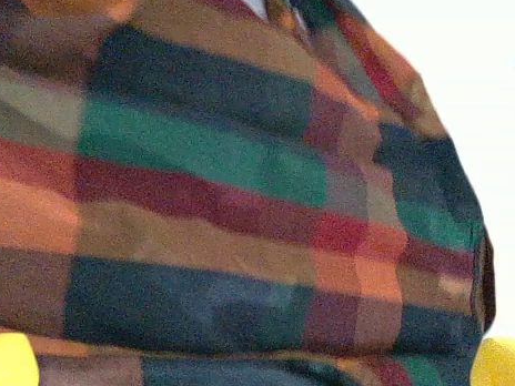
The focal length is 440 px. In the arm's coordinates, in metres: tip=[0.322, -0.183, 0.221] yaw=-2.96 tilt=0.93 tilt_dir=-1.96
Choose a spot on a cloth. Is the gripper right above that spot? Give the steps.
Cloth: pixel (206, 182)
Where the gripper would land: (61, 333)
Gap right in the image ≈ 0.084 m
Gap up in the image ≈ 0.103 m
Image right, in the arm's axes = (cos(yaw), sin(yaw)) = (cos(-2.96), sin(-2.96)) = (-0.984, -0.181)
Image up, in the arm's axes = (-sin(yaw), cos(yaw)) = (0.181, -0.984)
Move = gap right · image right + gap up · image up = 0.084 · (-0.984, -0.181) + 0.103 · (0.181, -0.984) = (-0.064, -0.117) m
Goal = tip + move = (0.322, -0.183) + (-0.064, -0.117) = (0.258, -0.300) m
Length of the move = √((-0.064)² + (-0.117)²) = 0.133 m
Lined up (within 0.02 m)? 0.133 ≥ 0.02, so no
